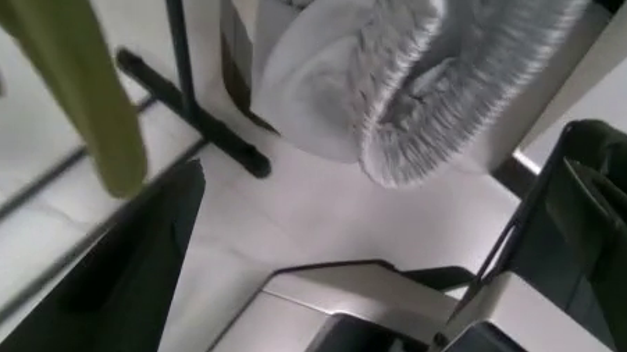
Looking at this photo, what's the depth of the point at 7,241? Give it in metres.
Approximately 0.794 metres.
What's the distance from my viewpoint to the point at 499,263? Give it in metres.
Approximately 0.383 metres.
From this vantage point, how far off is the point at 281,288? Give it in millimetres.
Approximately 562 millimetres.
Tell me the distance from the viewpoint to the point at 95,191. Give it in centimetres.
Approximately 85.6 centimetres.
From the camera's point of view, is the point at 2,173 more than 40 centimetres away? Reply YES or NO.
YES.
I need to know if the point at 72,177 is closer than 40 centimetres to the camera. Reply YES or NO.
NO.
